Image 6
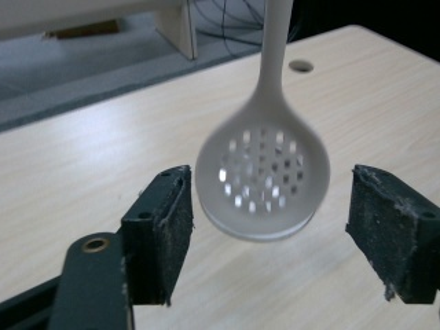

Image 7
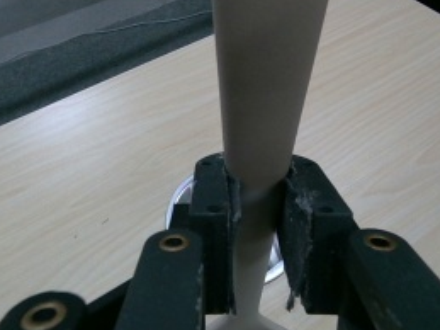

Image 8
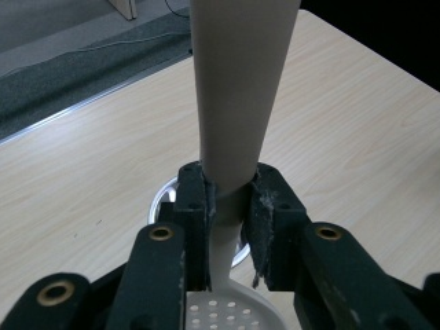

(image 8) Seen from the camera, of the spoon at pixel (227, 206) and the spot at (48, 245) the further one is the spot at (48, 245).
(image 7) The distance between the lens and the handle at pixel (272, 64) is 7 centimeters.
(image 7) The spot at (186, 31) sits 164 centimeters from the camera.
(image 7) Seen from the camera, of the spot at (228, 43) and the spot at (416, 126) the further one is the spot at (416, 126).
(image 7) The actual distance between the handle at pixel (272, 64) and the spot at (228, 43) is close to 1 centimeter.
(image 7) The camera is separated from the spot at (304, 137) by 46 centimeters.
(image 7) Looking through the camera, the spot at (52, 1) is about 179 centimeters away.
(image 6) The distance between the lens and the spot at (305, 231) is 33 centimeters.
